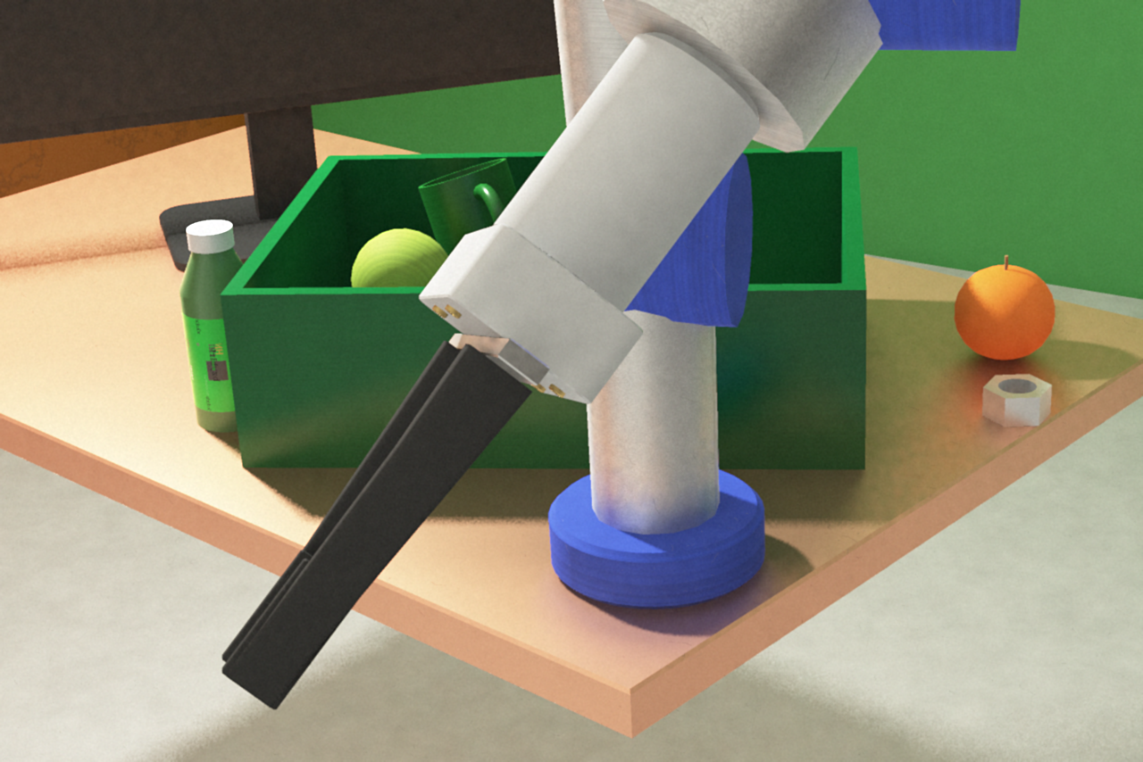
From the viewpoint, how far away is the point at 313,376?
125.0cm

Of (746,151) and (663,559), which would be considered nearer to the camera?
(663,559)

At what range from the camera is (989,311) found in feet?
4.423

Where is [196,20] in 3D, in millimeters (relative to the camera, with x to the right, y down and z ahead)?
(-311, -299, 1637)

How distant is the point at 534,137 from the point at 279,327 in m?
3.178

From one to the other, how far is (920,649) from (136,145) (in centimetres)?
261.7

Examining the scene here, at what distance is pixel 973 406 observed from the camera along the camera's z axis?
4.305ft

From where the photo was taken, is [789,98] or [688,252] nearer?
[789,98]

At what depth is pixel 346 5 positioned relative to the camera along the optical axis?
166.9 centimetres

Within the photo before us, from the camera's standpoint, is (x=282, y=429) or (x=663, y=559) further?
(x=282, y=429)

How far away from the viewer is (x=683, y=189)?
1.811ft

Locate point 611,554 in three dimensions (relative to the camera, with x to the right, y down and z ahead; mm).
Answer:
(22, 95, 1077)

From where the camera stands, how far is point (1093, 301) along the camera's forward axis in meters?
3.697

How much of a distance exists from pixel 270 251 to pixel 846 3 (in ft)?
2.665

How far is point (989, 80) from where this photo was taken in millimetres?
3711

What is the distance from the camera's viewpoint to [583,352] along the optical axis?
0.522 metres

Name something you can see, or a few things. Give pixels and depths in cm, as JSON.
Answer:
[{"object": "nut", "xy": [1016, 400], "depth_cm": 127.2}]

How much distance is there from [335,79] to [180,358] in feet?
1.121
